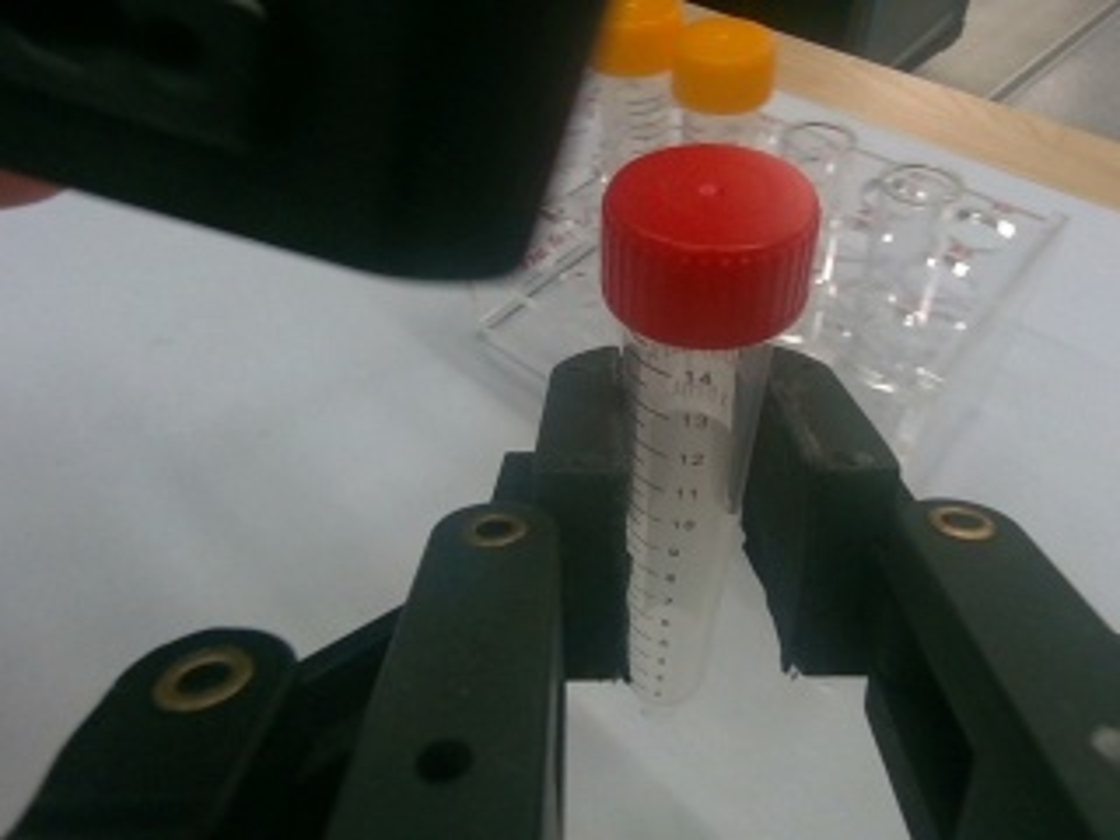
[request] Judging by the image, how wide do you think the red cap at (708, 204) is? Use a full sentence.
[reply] The real width of the red cap at (708, 204) is roughly 1.7 cm.
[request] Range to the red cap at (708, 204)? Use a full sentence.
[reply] Seen from the camera, the red cap at (708, 204) lies at a depth of 6.1 cm.
